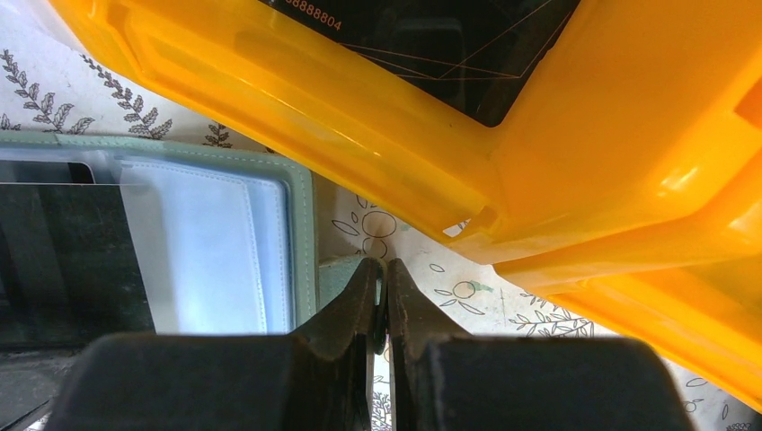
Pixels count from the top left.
(1) gripper pushed 0.06 metres where it points... still short of the black card seen at 464,47? (Y/N)
Solution: N
(2) The black card seen at 464,47 is on the left or the right of the end effector? Tell me briefly.
Solution: The answer is right.
